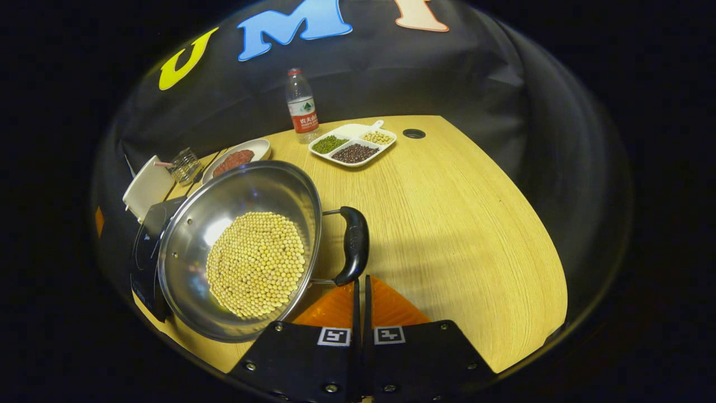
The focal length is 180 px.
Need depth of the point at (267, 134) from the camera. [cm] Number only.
49
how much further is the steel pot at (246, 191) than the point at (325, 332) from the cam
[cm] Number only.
18
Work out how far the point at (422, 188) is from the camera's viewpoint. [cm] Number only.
26
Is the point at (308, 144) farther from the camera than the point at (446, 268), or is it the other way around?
point at (308, 144)
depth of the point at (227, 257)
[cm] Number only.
20
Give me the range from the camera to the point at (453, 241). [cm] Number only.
19
